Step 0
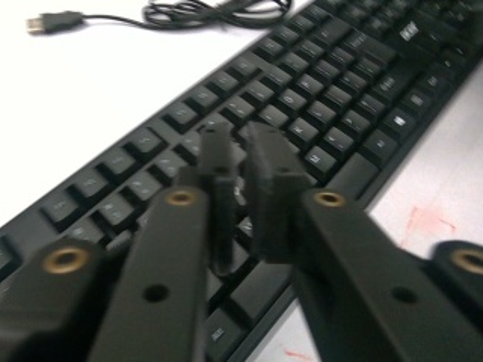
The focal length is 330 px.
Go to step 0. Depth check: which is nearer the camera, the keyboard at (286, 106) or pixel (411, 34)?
The keyboard at (286, 106).
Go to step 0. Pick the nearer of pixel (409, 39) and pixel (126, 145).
Pixel (126, 145).
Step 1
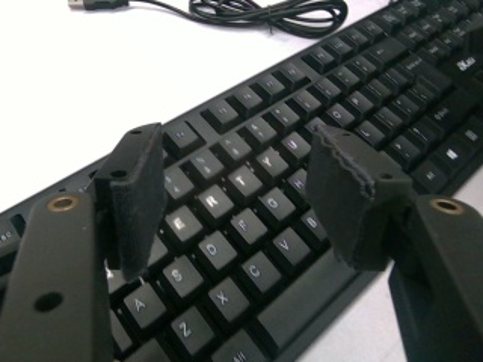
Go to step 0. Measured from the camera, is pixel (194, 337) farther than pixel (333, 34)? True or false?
False.
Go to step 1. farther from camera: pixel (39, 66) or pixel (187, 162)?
Pixel (39, 66).
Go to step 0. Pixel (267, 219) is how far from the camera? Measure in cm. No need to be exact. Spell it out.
Nine centimetres.
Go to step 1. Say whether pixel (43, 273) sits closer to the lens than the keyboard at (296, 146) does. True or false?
True.
